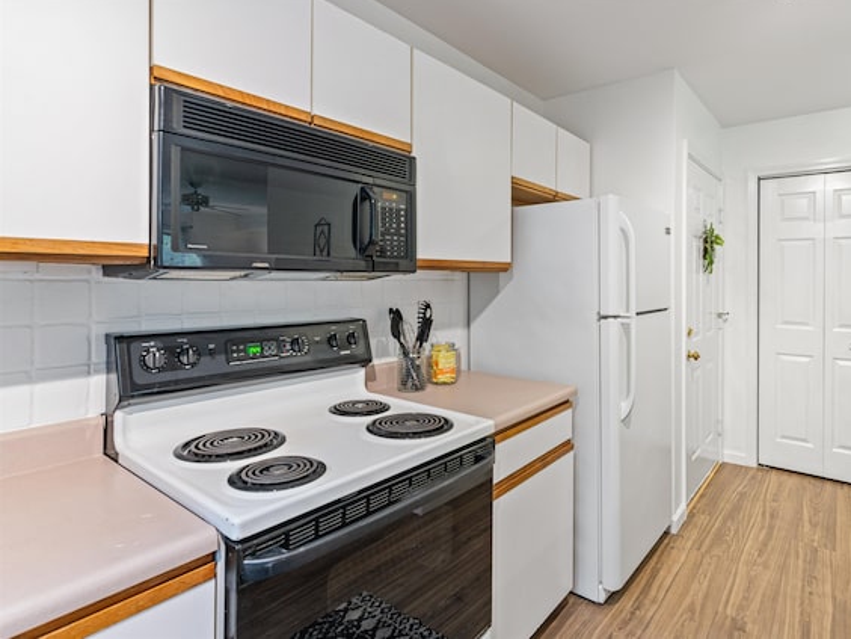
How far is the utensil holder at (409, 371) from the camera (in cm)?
203.5
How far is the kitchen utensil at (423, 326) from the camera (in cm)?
213.7
